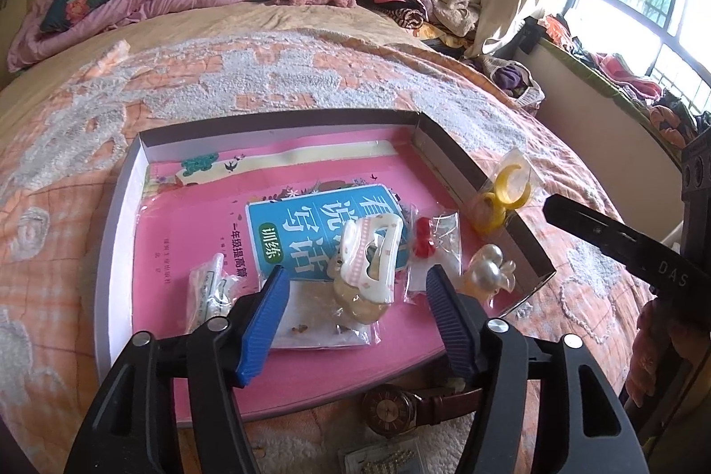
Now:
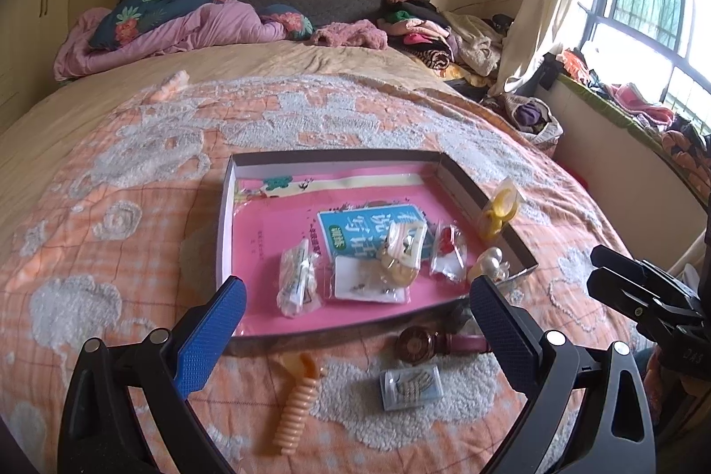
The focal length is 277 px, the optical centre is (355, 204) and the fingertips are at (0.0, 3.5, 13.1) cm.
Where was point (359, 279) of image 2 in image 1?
[299, 317]
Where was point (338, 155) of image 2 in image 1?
[282, 119]
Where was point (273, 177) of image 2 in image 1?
[194, 157]
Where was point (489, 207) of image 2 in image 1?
[489, 187]
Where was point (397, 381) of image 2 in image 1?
[364, 460]
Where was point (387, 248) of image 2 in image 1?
[341, 263]
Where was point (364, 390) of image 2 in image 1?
[319, 469]
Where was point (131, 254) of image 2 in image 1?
[37, 278]
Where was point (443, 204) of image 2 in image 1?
[423, 182]
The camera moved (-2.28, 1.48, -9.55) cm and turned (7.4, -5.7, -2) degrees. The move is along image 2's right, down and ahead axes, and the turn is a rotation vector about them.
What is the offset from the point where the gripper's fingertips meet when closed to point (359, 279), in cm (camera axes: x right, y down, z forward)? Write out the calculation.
Match in image 1: (299, 317)
Lens distortion: small
With the camera's turn undone = (299, 317) rotated by (-7.4, 5.7, 2) degrees = (320, 357)
Disparity in y = 357 - 279 = 78 px
Pixels from centre = 357 - 204 = 153 px
Depth = (focal length * move down - pixels from centre * move ahead) / disparity = (277 * 1.48 - 153 * (-9.55)) / 78 = (409.96 - (-1461.15)) / 78 = 1871.11 / 78 = 24.0 cm
Right of the camera ~ 0.3 cm
Down from the camera ~ 6.7 cm
Offset = (right, down, depth) - fingertips = (0.3, 6.7, 24.0) - (0.0, 3.5, 13.1) = (0.3, 3.2, 10.9) cm
Would closing now pinch that exact spot? no
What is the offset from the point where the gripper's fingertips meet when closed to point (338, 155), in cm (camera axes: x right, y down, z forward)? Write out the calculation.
Match in image 1: (282, 119)
Lens distortion: too large to triangulate
Depth by eye ~ 35.3 cm
Right of the camera ~ -2.2 cm
Down from the camera ~ -6.4 cm
Offset = (right, down, depth) - fingertips = (-2.2, -6.4, 35.3) - (0.0, 3.5, 13.1) = (-2.2, -9.9, 22.2) cm
Would closing now pinch that exact spot? no
